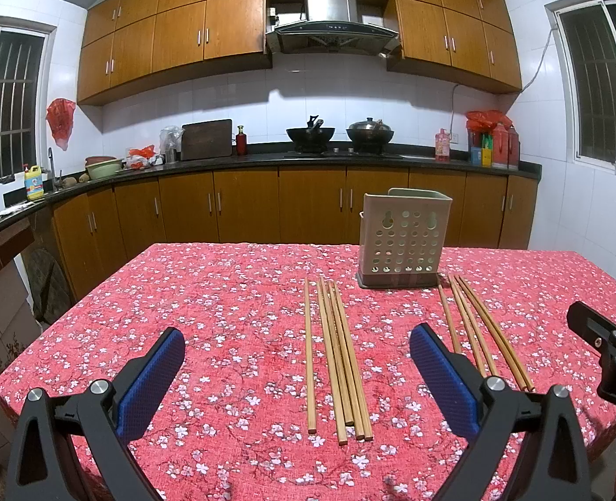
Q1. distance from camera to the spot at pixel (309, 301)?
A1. From where the picture was taken, the spot at pixel (309, 301) is about 365 millimetres away.

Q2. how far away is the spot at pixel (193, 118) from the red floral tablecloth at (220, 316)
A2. Taking depth into account, the red floral tablecloth at (220, 316) and the spot at pixel (193, 118) are 2031 millimetres apart.

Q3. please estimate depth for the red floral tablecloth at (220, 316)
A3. The z-distance from the camera to the red floral tablecloth at (220, 316) is 334 millimetres.

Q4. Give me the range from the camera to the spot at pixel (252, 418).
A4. The camera is separated from the spot at pixel (252, 418) by 195 millimetres.

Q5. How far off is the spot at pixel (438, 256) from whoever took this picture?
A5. The estimated depth of the spot at pixel (438, 256) from the camera is 390 millimetres.

